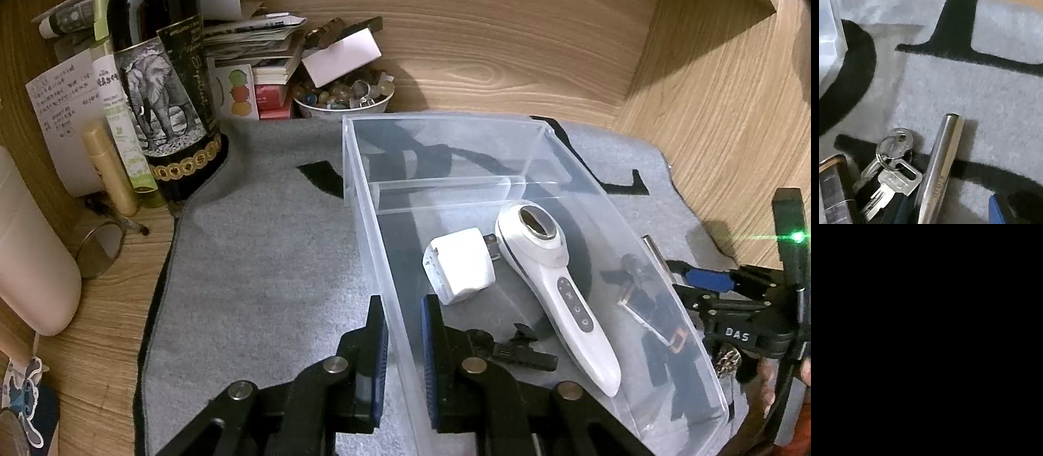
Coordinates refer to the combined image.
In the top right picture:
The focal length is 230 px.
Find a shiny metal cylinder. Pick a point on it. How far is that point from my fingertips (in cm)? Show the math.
Where the fingertips would meet: at (949, 207), depth ~ 12.9 cm
Shiny metal cylinder: at (938, 184), depth ~ 12.8 cm
Forward = object depth - fingertip depth = 12.8 - 12.9 = -0.1 cm
Right of the fingertips ~ -0.6 cm
Down from the fingertips ~ -1.4 cm
Straight-line distance = sqrt(forward**2 + right**2 + down**2) = sqrt((-0.1)**2 + (-0.6)**2 + (-1.4)**2) = 1.5 cm
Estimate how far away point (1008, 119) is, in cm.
16.7
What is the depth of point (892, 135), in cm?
15.3
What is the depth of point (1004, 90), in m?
0.182
